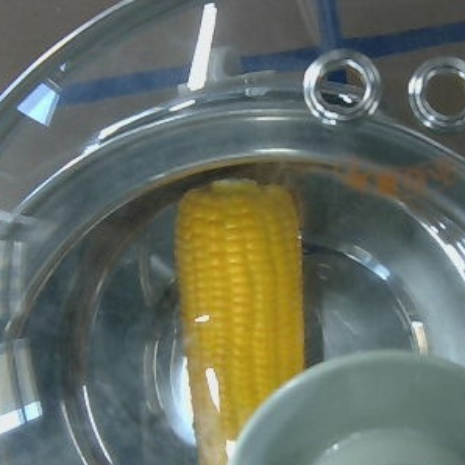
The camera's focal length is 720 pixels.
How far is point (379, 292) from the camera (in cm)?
32.9
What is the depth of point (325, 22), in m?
0.351
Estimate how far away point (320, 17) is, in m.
0.349
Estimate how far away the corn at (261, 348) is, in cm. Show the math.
True span ≈ 4.8 cm
Endpoints: (185, 355), (304, 345)
Span in pixels = √((304 - 185)² + (355 - 345)²) = 119 px
Distance = focal length × true span / span in pixels = 720 × 4.8 / 119 = 29.0 cm
